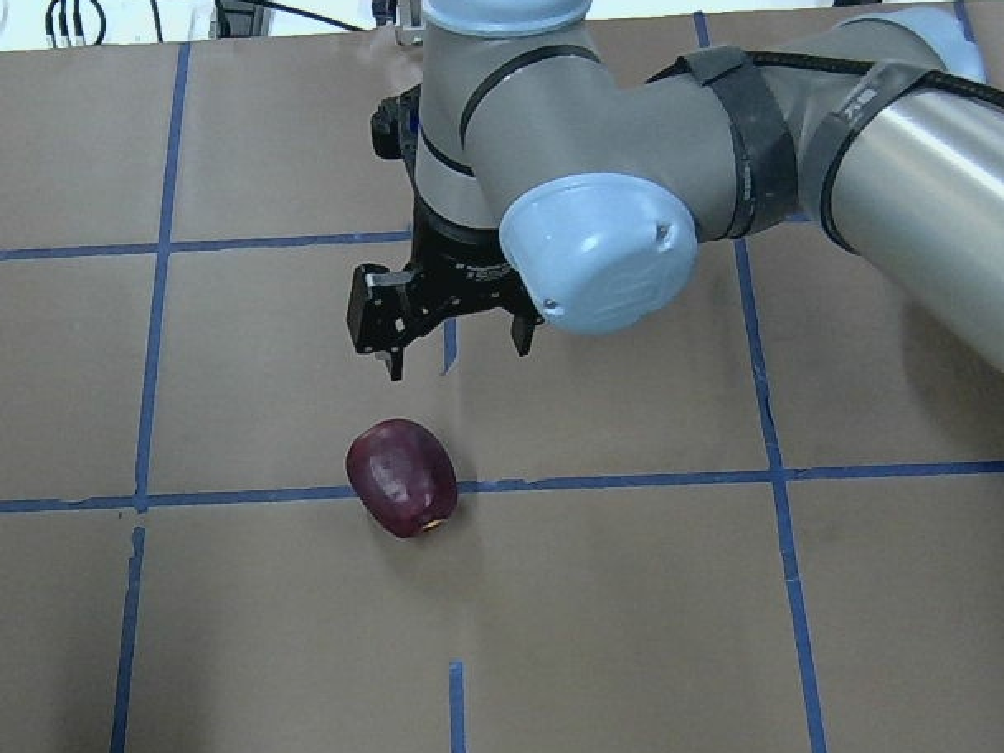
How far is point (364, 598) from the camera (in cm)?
85.3
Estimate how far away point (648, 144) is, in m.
0.491
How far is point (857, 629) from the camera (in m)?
0.826
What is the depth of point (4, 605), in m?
0.866
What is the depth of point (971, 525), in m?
0.850
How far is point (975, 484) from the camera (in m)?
0.863
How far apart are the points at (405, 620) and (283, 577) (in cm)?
9.9
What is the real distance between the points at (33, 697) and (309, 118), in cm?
56.1
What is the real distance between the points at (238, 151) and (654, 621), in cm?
56.0
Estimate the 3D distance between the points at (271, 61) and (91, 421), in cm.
40.0
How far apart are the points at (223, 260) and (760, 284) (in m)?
0.450
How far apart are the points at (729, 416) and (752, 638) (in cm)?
18.0
